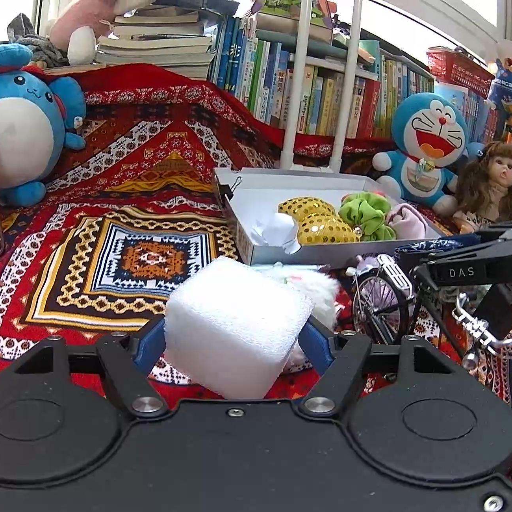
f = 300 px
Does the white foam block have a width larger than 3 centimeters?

Yes.

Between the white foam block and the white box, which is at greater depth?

The white box sits farther back.

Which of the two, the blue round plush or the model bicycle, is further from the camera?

The blue round plush is more distant.

